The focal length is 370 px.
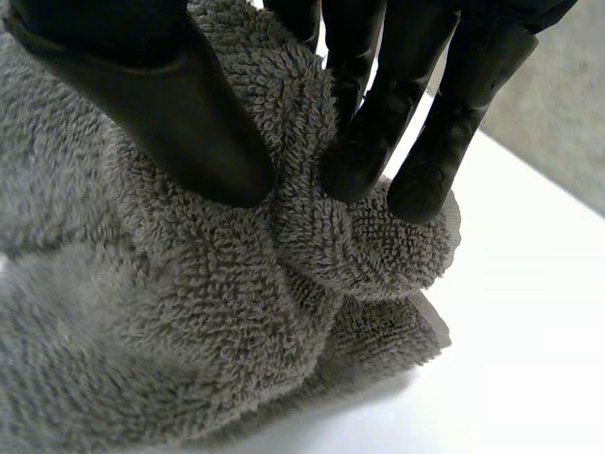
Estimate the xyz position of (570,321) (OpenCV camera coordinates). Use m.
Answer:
(0.296, 0.106, 0.402)

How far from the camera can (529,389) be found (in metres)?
0.34

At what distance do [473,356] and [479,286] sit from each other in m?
0.09

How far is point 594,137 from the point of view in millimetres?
555

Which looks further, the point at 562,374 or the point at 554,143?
the point at 554,143

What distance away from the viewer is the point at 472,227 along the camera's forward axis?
1.527 feet

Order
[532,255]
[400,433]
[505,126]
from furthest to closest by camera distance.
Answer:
[505,126] > [532,255] > [400,433]

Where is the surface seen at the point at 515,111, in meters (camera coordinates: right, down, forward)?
(0.363, -0.189, 0.619)

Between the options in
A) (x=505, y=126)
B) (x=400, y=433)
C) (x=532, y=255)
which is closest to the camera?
(x=400, y=433)

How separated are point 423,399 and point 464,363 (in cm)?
5.9

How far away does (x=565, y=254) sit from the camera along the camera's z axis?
47.7 centimetres

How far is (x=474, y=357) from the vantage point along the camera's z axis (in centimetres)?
34.7

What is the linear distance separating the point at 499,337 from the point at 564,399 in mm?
74

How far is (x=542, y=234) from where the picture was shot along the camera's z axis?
49.5 centimetres

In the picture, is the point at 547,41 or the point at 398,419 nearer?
the point at 398,419

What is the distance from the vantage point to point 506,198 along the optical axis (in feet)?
1.74

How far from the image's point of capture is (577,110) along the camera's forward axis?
1.844 ft

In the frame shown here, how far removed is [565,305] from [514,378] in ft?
0.44

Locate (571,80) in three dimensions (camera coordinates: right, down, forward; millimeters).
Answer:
(412, -217, 559)

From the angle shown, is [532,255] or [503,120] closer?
[532,255]

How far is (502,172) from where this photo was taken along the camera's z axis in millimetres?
572

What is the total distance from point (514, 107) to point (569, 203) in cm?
18.1

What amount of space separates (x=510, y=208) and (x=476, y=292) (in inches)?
7.28
